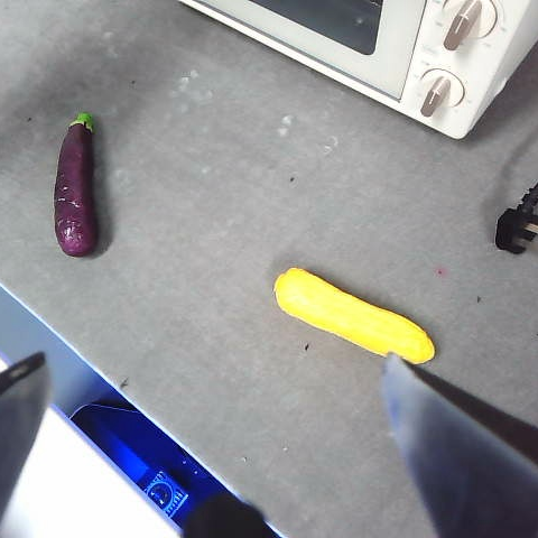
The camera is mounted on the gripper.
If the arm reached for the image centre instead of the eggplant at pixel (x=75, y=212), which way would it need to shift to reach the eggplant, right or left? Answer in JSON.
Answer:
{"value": "left"}
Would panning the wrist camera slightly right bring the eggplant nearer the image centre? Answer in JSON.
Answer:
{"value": "no"}
